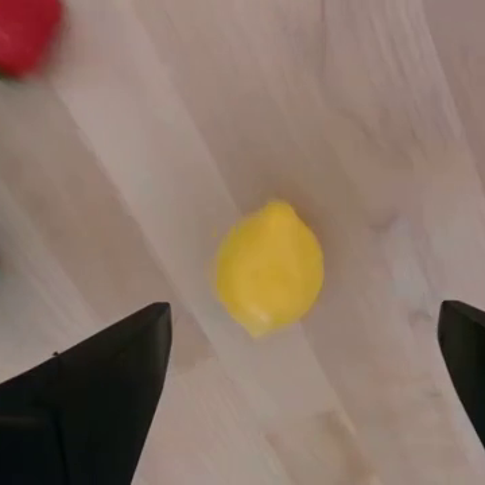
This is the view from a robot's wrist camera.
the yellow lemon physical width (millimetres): 44
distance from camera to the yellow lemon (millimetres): 159
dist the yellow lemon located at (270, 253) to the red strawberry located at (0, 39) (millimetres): 120
